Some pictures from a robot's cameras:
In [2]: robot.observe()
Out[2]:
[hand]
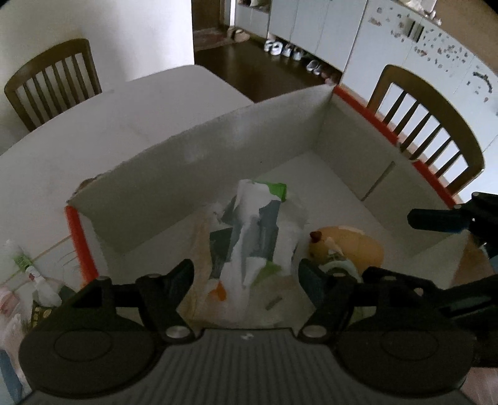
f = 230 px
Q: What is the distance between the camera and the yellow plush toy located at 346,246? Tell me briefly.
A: 197 mm, roughly.
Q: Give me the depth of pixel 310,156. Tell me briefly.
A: The depth is 300 mm.
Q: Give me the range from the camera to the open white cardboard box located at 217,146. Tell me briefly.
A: Close to 194 mm.
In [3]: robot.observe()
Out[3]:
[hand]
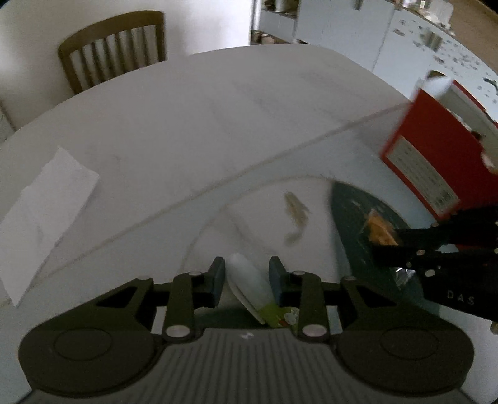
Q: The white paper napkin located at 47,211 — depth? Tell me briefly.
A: Somewhere near 176 mm.
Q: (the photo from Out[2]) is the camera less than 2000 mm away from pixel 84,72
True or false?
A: true
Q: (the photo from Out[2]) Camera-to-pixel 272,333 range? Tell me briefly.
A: I'd say 60 mm.
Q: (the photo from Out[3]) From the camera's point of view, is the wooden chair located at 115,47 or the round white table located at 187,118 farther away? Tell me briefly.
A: That's the wooden chair.
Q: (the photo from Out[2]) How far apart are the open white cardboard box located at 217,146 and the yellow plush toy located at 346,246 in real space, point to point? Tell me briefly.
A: Somewhere around 145 mm.
